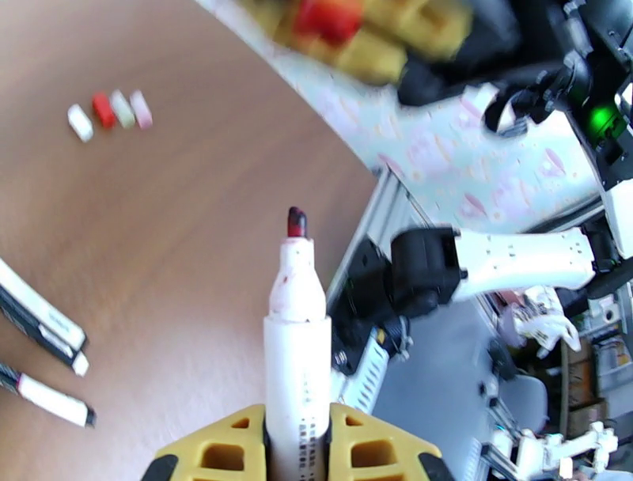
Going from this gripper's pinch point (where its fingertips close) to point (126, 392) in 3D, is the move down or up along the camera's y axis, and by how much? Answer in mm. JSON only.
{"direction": "down", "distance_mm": 63}

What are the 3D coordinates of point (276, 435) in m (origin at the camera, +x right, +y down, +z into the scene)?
(-0.006, 0.043, 0.068)

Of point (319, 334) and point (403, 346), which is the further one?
point (403, 346)

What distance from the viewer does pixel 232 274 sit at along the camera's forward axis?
32.1cm

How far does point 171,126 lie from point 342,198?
0.259 meters

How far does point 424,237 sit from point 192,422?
0.920 feet

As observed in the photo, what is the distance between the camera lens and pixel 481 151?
0.521 m

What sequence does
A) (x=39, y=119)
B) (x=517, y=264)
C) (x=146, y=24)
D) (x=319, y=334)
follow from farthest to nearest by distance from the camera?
(x=146, y=24) > (x=517, y=264) > (x=39, y=119) > (x=319, y=334)

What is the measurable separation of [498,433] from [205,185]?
0.782 meters

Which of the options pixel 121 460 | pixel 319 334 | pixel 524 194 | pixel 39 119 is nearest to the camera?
pixel 319 334

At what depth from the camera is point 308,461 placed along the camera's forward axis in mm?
67

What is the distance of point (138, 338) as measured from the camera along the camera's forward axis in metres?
0.241

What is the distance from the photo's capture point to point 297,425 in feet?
0.220

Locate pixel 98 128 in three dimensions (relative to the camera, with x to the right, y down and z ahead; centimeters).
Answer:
(-20.6, -12.4, 27.3)

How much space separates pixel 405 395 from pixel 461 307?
0.283 meters

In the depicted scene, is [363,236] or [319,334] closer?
[319,334]

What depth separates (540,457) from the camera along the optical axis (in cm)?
55.3

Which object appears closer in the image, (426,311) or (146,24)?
(426,311)

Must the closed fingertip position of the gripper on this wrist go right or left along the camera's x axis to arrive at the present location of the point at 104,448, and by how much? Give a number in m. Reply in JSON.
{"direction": "left", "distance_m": 0.153}

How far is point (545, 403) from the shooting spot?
95.6cm

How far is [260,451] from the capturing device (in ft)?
0.221

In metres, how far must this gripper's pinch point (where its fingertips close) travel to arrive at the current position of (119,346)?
0.203

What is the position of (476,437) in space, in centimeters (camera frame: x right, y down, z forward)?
(34.7, 37.0, 50.6)

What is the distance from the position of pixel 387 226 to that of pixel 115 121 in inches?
16.70

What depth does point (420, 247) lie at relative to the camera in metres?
0.321

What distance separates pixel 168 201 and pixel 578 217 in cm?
70.6

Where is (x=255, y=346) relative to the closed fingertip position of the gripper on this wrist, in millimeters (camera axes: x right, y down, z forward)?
(-46, 43, 217)
